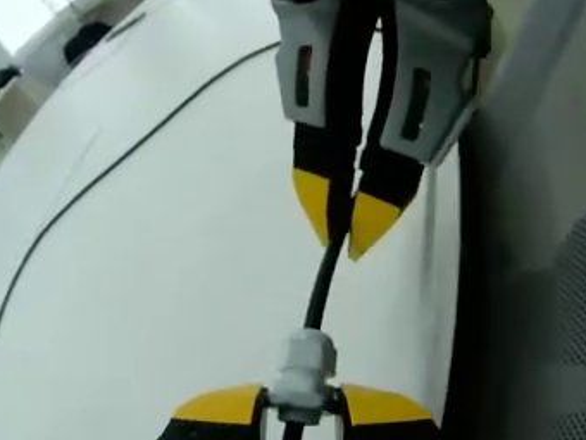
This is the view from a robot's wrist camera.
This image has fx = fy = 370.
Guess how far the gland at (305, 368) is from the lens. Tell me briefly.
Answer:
Approximately 0.109 m.
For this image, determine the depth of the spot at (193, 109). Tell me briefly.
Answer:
0.472 m from the camera.
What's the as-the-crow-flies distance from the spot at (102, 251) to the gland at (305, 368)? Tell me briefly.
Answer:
Looks like 0.348 m.
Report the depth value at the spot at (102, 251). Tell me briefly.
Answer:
The camera is 0.377 m from the spot at (102, 251).
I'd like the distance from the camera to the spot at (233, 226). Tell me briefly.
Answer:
The camera is 0.320 m from the spot at (233, 226).
